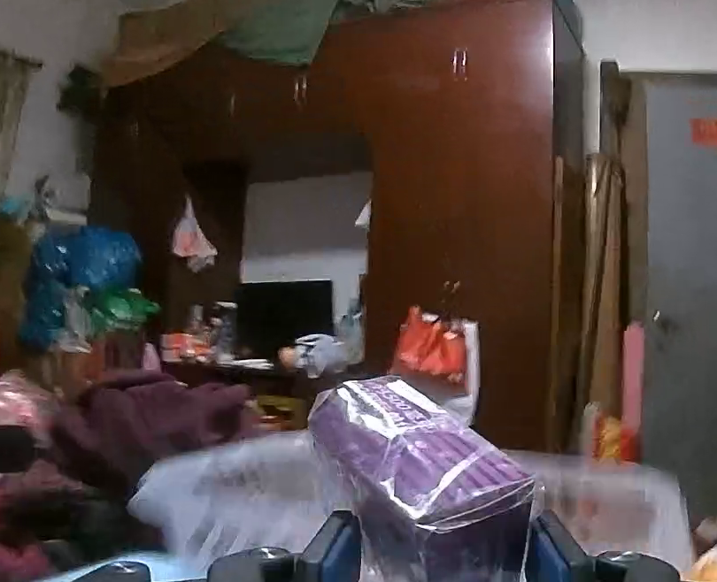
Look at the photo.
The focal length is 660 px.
From the lens, the brown wardrobe at (451,178) is about 2.6 m away.
From the lens, the surface at (701,532) is about 1.4 m away.
From the lens, the surface at (524,302) is about 2.4 m away.
From the lens, the surface at (183,148) is about 3.3 m away.
From the lens, the surface at (643,418) is about 2.4 m away.
